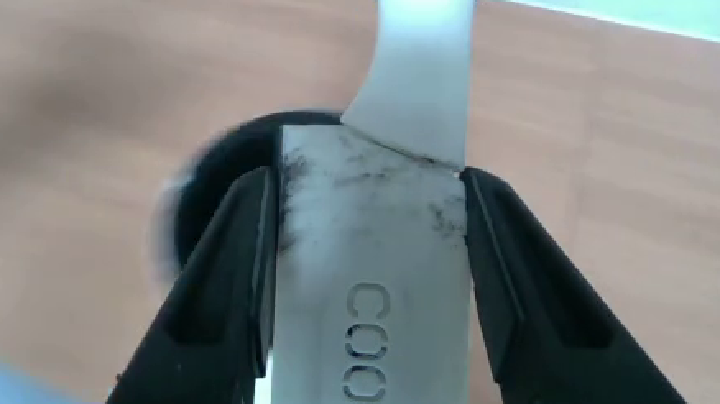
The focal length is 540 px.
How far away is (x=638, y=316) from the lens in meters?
0.452

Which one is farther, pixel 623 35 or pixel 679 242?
pixel 623 35

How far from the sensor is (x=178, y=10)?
713mm

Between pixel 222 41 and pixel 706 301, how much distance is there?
23.13 inches

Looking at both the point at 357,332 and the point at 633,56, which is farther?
the point at 633,56

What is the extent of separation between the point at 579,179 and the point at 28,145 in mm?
587

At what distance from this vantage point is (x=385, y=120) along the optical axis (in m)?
0.132

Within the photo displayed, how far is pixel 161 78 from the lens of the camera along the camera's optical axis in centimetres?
63.2

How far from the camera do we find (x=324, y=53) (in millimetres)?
655

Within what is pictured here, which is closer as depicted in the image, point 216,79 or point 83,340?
point 83,340

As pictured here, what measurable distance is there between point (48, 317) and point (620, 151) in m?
0.570

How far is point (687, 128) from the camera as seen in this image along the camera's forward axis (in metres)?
0.573

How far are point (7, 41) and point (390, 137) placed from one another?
0.760 metres

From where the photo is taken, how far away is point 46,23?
706 millimetres

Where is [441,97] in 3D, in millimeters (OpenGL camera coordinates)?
(20, 26, -134)

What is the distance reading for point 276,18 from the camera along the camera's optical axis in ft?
2.294

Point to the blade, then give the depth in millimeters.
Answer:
[373,281], 121 millimeters

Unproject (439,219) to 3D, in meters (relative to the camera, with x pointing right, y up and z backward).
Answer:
(0.018, -0.004, -0.126)
